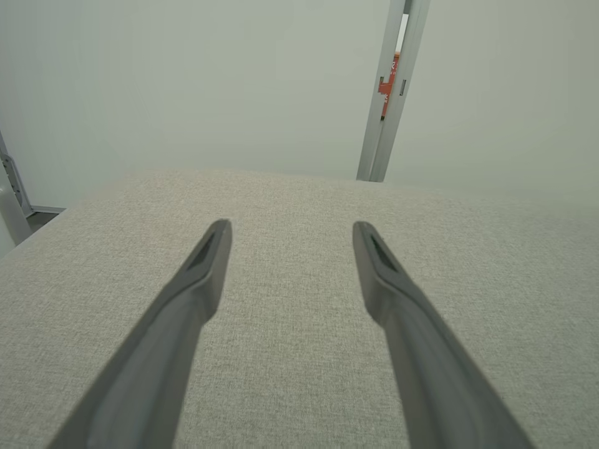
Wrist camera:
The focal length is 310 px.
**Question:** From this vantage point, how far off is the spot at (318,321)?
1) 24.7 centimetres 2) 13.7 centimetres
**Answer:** 1

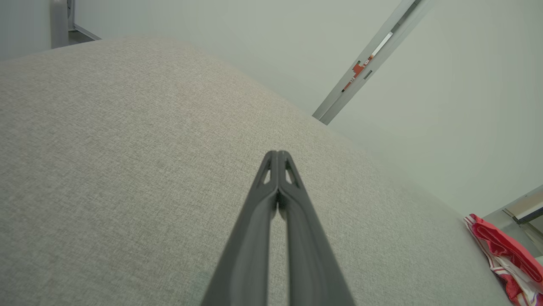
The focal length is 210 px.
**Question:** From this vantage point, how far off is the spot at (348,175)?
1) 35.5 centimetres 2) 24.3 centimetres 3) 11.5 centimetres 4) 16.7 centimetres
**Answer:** 1

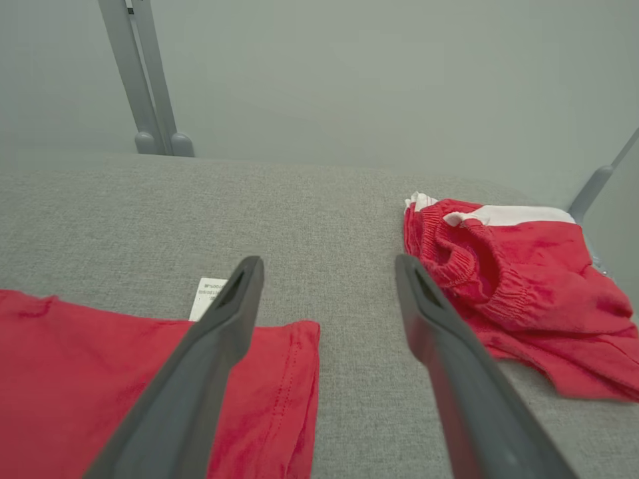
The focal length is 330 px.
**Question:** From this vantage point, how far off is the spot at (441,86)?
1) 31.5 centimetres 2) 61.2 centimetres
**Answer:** 2

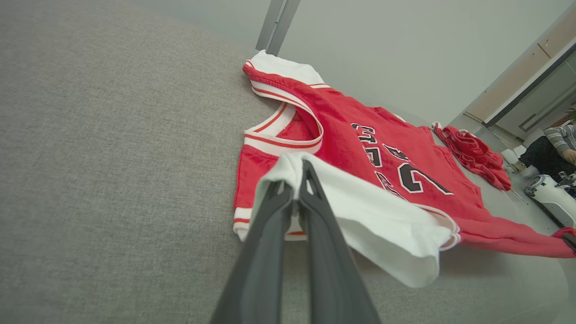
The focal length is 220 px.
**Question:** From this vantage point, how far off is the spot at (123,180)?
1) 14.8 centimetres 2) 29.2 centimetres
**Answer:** 1

